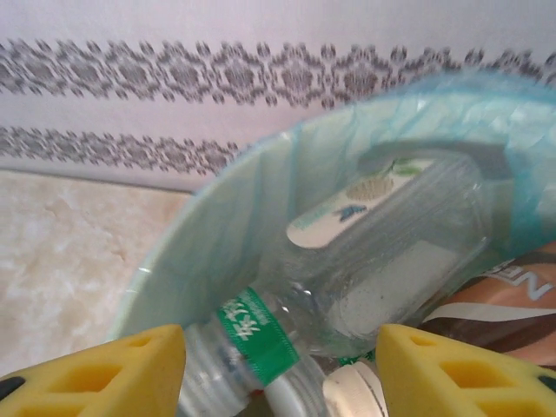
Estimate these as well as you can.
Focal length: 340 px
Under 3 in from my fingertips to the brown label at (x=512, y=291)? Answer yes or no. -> No
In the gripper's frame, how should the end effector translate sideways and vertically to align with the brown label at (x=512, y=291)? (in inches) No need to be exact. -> 4 to the right, 1 down
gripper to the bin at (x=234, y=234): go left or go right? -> left
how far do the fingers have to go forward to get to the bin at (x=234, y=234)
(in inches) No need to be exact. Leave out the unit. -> 3
